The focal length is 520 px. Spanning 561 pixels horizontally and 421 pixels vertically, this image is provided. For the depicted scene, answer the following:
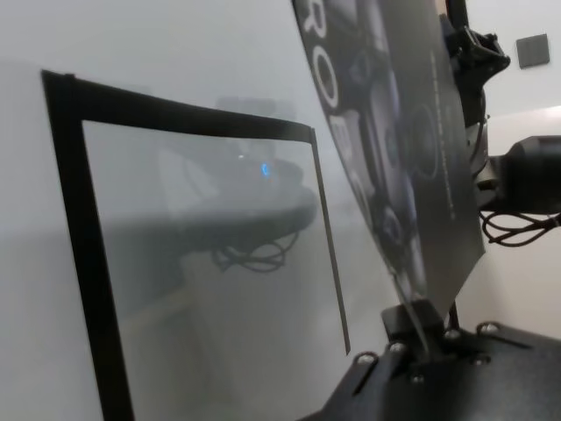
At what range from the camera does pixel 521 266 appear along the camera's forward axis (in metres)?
1.337

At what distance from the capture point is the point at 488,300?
4.396ft

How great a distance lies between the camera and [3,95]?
197 millimetres

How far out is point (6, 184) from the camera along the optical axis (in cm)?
19.6

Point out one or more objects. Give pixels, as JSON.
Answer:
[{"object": "poster", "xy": [394, 132]}]
